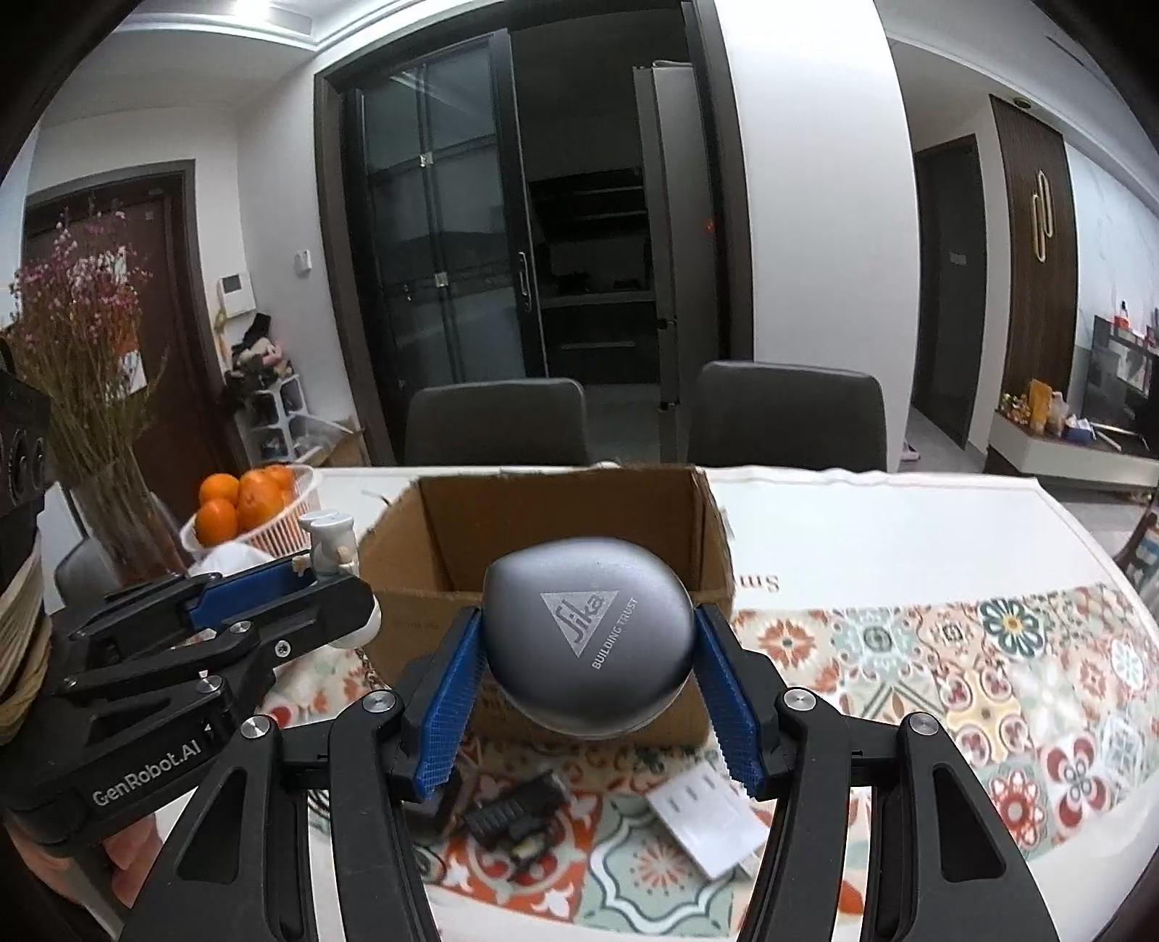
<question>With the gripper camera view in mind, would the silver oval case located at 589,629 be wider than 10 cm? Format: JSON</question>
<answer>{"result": false}</answer>
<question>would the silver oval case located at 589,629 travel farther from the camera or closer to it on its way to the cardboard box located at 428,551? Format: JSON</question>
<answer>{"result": "farther"}</answer>
